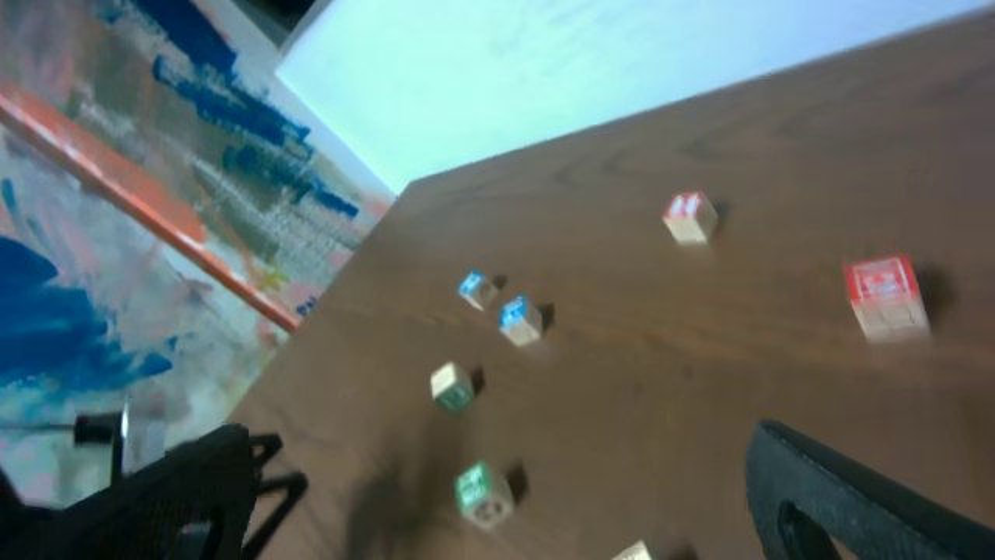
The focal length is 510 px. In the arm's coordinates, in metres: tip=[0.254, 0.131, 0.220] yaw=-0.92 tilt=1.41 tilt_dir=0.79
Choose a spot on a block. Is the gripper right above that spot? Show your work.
Block: pixel (886, 301)
Spot straight below the gripper: below the picture
Gap right in the picture ≈ 0.111 m
Gap up in the picture ≈ 0.157 m
Picture right, in the arm's axes = (cos(yaw), sin(yaw)) = (cos(-0.92), sin(-0.92)) = (0.606, -0.796)
Picture up, in the arm's axes = (-sin(yaw), cos(yaw)) = (0.796, 0.606)
Move = gap right × picture right + gap up × picture up = 0.111 × (0.606, -0.796) + 0.157 × (0.796, 0.606) = (0.192, 0.007) m
Goal = tip + move = (0.254, 0.131) + (0.192, 0.007) = (0.446, 0.138) m
Length of the move = √(0.192² + 0.007²) = 0.192 m
Lined up (within 0.02 m)? 0.192 ≥ 0.02, so no
